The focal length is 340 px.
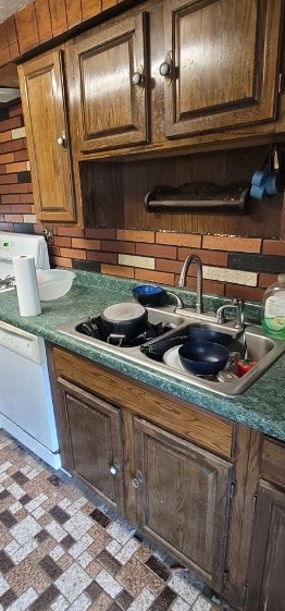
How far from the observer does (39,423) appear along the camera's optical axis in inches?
66.1

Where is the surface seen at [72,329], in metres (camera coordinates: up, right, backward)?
(-0.10, -0.29, -1.36)

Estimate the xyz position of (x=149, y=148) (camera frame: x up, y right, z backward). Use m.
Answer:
(0.57, 0.02, -1.22)

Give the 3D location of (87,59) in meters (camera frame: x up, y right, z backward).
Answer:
(0.95, -0.22, -1.29)

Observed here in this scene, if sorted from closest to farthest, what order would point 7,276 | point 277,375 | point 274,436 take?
point 274,436, point 277,375, point 7,276

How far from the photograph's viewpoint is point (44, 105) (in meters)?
1.49

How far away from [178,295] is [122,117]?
0.76m

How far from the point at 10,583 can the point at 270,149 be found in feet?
6.27

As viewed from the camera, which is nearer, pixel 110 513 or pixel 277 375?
pixel 277 375

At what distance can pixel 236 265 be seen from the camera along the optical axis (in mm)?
1400

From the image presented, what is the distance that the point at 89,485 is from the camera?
5.02 feet

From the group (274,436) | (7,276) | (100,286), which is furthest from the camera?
(7,276)

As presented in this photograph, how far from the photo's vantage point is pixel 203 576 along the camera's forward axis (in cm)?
119

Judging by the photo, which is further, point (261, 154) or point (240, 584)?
point (261, 154)

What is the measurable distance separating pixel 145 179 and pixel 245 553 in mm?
1522

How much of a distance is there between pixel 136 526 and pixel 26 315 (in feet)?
3.29

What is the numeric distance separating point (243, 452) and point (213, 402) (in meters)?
0.17

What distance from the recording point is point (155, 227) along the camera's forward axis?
1673 mm

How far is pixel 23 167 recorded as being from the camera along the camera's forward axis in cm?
221

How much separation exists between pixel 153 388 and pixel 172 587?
0.83 m

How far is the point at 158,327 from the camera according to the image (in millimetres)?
1449

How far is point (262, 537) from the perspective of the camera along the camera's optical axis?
0.96 metres
